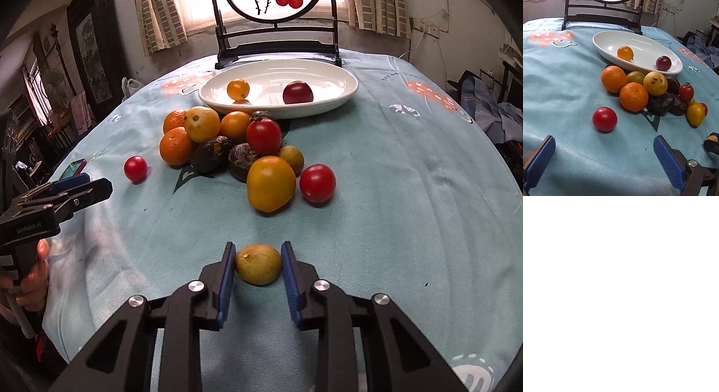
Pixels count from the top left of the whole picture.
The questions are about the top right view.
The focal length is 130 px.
Operator: Tell me the width of the lone red tomato at [605, 118] in the real world. I need it in centimeters. Roughly is fine. Answer in JSON.
Robot: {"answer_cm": 3}
Operator: What's the z-distance of the orange tomato at [625, 52] from the camera? I need it in centimeters. Roughly is fine. Answer in JSON.
Robot: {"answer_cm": 28}
Operator: What is the depth value of the lone red tomato at [605, 118]? I need it in centimeters. Roughly is fine. Answer in JSON.
Robot: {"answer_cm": 15}
